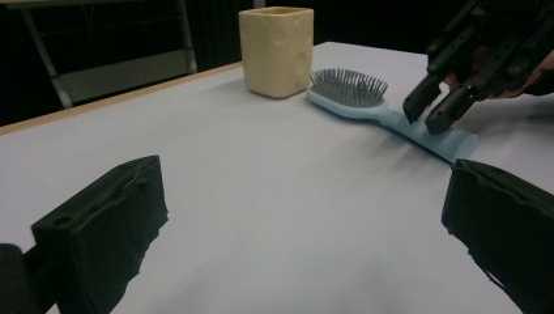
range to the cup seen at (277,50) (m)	0.37
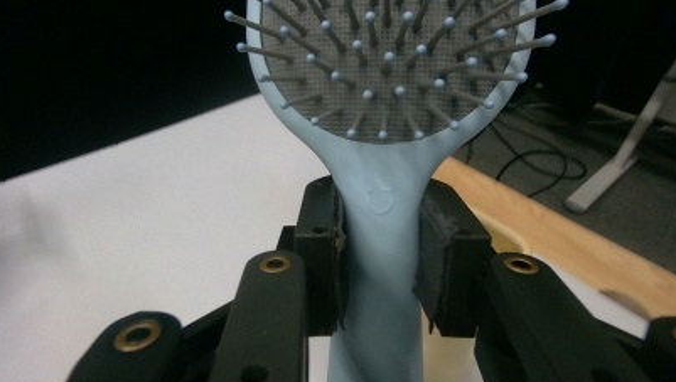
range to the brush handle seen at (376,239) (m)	0.09
